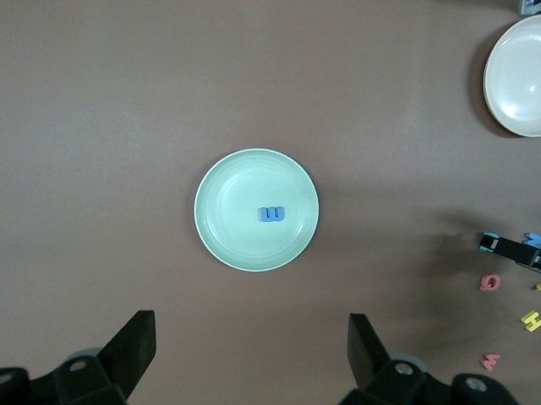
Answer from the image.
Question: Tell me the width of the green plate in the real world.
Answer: approximately 20 cm

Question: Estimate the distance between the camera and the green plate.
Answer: approximately 55 cm

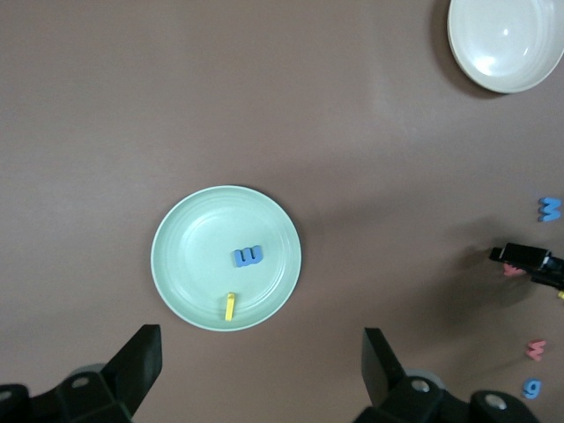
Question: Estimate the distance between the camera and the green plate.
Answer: approximately 47 cm

